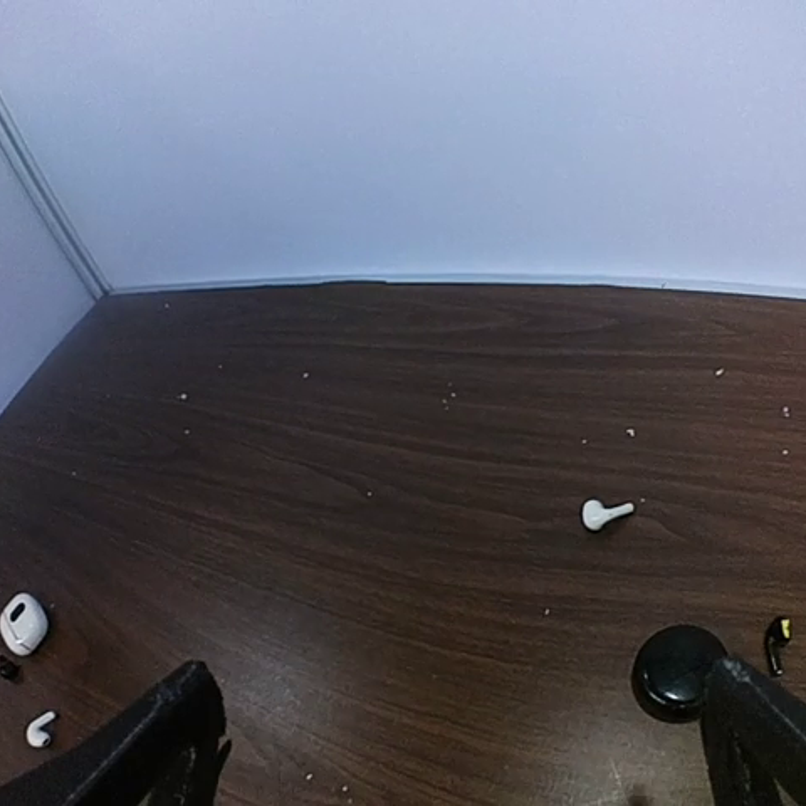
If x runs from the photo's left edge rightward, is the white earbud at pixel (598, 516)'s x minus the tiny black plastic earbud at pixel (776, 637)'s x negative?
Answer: yes
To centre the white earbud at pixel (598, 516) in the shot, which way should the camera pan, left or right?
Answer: right
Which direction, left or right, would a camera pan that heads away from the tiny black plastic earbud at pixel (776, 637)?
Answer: left
